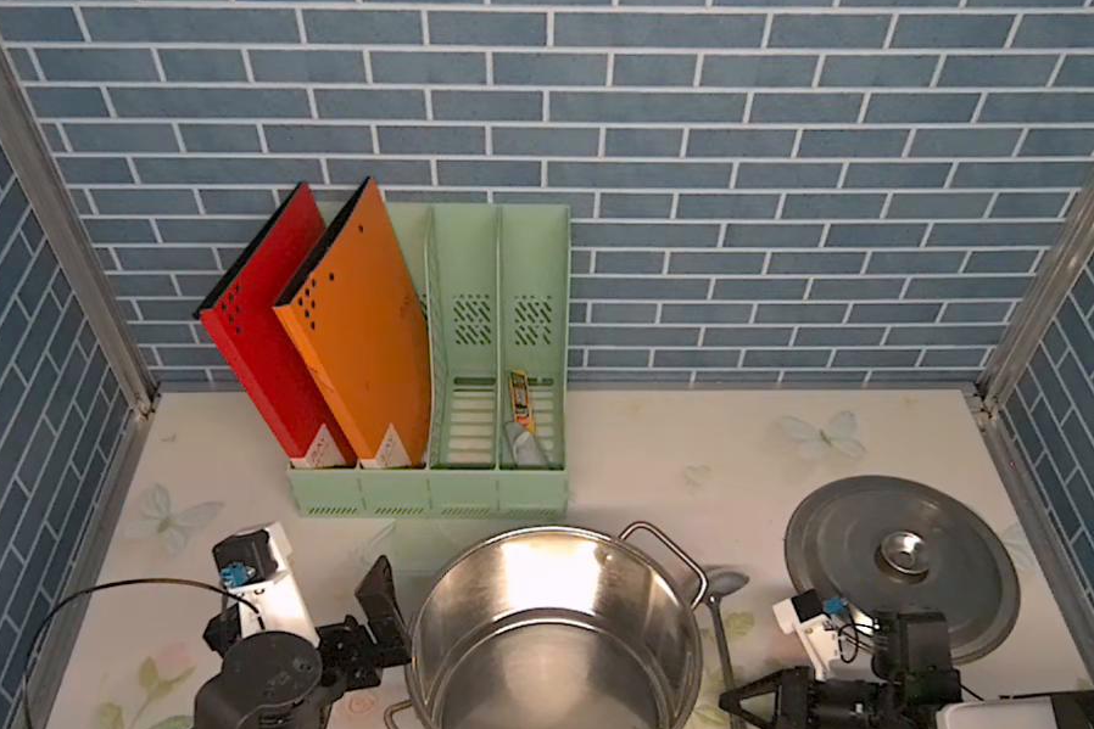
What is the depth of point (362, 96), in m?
0.945
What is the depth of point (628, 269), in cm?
111.6
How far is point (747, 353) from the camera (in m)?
1.227
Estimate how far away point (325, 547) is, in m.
1.072
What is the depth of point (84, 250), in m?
1.066
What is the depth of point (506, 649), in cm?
93.2
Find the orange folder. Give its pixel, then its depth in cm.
(356, 315), 90.9 cm
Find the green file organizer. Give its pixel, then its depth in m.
(498, 286), 1.125 m
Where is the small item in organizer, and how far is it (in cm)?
(528, 446), 114.7 cm
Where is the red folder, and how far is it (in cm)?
(241, 308), 90.6 cm
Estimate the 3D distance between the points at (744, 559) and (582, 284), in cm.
39.6
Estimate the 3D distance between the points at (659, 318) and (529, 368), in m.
0.193
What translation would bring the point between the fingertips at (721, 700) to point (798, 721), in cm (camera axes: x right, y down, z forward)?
4.9, -0.7, -9.6
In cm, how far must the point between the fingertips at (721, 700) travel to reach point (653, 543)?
18.5
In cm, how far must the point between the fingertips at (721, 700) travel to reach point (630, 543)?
19.3
